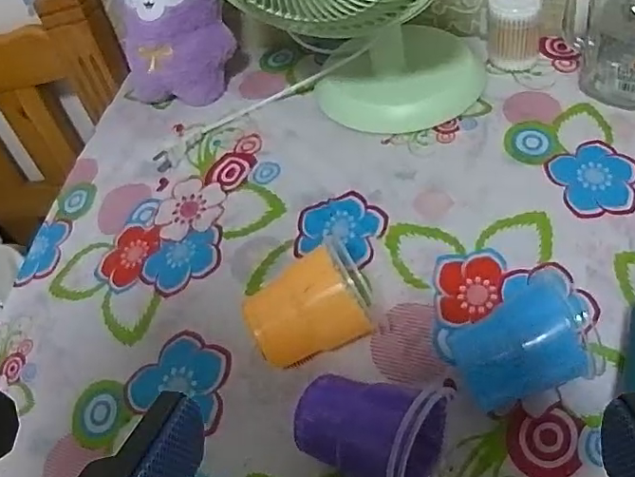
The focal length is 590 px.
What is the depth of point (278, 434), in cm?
37.6
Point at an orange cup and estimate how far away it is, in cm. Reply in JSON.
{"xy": [318, 307], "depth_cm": 36.9}
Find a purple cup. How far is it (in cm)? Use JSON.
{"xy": [382, 435], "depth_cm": 29.8}
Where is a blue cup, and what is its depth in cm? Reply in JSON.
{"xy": [529, 346], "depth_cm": 33.4}
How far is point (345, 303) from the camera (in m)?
0.369
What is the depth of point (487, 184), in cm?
50.0
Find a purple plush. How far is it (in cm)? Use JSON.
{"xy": [180, 46], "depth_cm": 56.7}
